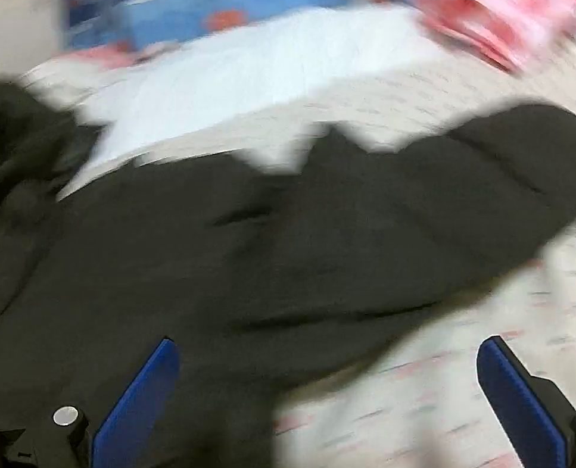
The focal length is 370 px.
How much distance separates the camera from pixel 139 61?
843 millimetres

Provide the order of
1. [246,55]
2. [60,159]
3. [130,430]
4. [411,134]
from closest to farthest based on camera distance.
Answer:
[130,430]
[411,134]
[60,159]
[246,55]

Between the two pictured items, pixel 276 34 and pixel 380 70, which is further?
pixel 276 34

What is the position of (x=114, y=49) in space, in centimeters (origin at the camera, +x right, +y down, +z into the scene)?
(-47.6, -48.9, 81.5)

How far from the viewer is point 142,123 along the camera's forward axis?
0.619 meters

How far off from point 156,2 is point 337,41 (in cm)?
47.9

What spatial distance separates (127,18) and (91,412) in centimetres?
96.8

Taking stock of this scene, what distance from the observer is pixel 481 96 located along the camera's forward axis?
0.431 meters

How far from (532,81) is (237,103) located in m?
0.476

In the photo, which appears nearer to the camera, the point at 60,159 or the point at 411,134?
the point at 411,134

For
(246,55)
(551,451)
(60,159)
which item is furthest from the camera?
(246,55)

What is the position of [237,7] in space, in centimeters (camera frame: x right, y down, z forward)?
(-13.4, -54.7, 76.4)

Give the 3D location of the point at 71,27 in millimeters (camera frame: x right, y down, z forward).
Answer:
(-650, -594, 806)

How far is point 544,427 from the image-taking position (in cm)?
5.8

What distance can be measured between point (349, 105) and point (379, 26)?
0.312 metres

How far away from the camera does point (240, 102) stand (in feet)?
1.876

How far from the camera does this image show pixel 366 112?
45.6 centimetres

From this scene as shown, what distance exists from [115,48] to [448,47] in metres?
0.808

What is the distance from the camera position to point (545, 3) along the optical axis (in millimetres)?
473

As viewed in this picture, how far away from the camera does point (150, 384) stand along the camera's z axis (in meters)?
0.091

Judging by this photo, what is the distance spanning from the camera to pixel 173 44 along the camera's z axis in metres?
0.803

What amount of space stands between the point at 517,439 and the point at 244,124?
0.524m

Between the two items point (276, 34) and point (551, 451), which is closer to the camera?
point (551, 451)
